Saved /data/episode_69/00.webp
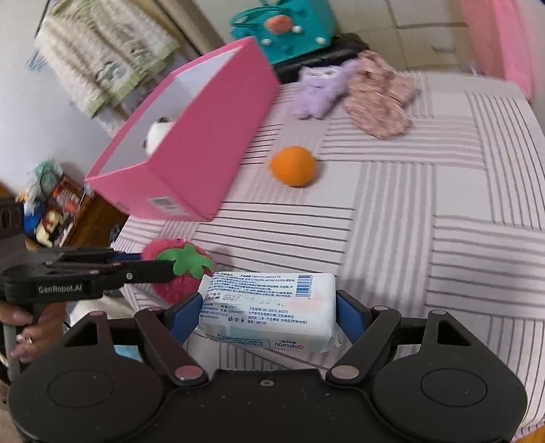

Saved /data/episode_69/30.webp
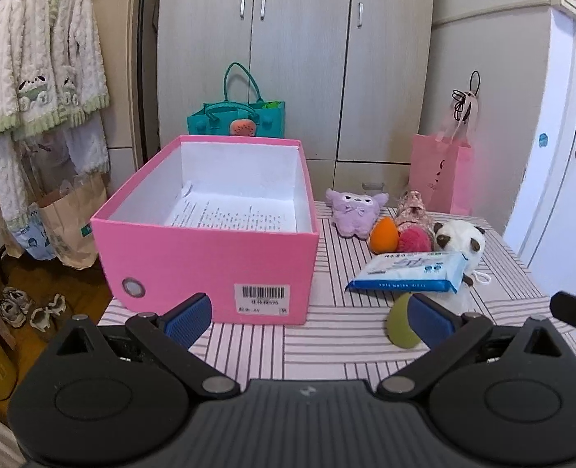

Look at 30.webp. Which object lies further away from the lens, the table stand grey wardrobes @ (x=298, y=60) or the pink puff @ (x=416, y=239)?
table stand grey wardrobes

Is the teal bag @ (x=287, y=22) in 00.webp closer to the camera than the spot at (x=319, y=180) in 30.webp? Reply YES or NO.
YES

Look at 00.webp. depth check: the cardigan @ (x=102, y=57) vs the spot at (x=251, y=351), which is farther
cardigan @ (x=102, y=57)

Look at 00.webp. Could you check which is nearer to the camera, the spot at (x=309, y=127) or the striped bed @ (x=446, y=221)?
striped bed @ (x=446, y=221)

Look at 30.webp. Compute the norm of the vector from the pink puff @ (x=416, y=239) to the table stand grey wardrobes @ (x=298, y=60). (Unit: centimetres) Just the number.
88.9

